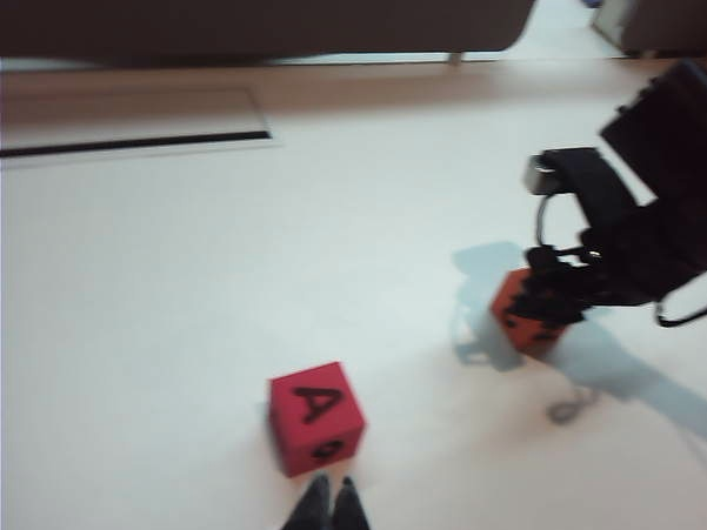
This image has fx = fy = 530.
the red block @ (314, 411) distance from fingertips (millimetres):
258
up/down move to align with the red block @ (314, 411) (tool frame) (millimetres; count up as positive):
-161
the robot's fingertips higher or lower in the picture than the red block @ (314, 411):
lower
